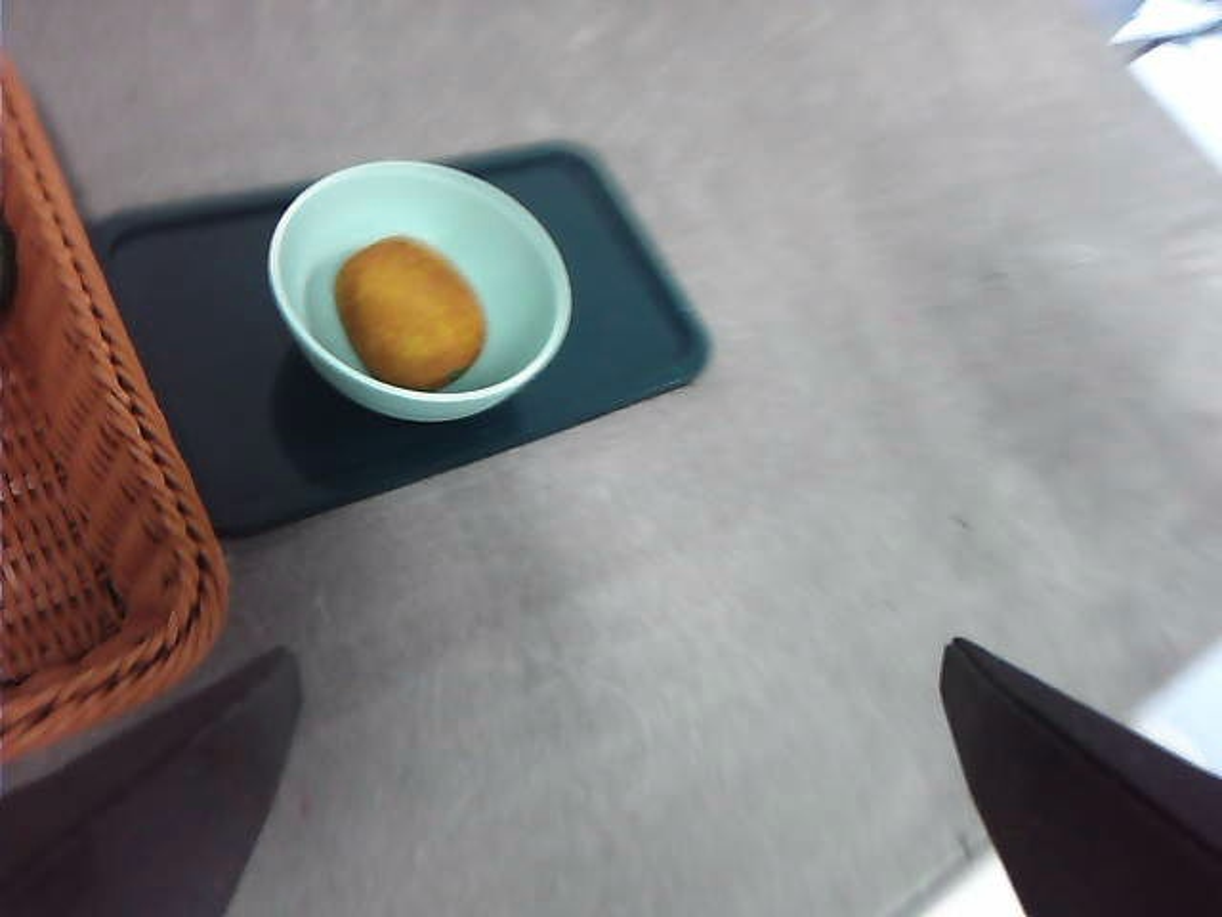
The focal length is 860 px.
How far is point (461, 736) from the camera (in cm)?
34.2
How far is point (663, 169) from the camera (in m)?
0.529
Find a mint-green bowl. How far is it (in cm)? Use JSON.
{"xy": [440, 205], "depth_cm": 40.5}
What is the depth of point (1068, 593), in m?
0.479
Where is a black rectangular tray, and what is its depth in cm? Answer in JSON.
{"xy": [277, 449], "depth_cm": 36.8}
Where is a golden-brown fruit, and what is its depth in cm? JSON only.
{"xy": [409, 310], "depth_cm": 36.5}
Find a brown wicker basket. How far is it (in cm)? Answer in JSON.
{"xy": [111, 564], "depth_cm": 31.2}
